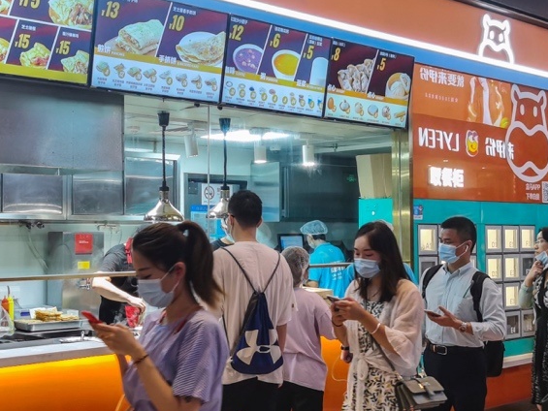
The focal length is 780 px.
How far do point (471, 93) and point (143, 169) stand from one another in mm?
3054

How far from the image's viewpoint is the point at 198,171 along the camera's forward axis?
22.7 feet

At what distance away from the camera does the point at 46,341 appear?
15.3 feet

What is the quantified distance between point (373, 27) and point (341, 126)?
858mm

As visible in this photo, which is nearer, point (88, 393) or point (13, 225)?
point (88, 393)

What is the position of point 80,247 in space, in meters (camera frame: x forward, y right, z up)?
(6.98, -1.72, -0.37)

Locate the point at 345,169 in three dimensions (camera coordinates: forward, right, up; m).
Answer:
(7.20, 0.66, 0.34)

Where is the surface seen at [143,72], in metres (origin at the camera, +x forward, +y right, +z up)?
(4.79, -0.81, 0.82)

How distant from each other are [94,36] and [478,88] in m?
3.96

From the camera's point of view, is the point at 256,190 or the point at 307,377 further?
the point at 256,190

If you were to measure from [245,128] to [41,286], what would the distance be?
7.59 ft

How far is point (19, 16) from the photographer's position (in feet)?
13.9

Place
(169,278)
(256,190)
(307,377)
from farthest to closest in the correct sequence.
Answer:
(256,190)
(307,377)
(169,278)

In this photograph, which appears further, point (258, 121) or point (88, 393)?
point (258, 121)

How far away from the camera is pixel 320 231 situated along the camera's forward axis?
7.35m

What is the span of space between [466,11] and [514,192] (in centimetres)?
182

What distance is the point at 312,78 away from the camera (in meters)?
5.77

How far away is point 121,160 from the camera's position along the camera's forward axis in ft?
16.7

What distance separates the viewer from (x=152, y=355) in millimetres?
2419

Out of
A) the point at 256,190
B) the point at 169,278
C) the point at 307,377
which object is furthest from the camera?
the point at 256,190

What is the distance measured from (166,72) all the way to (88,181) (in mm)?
2136

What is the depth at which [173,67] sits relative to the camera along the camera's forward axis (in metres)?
4.94

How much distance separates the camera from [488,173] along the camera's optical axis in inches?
288
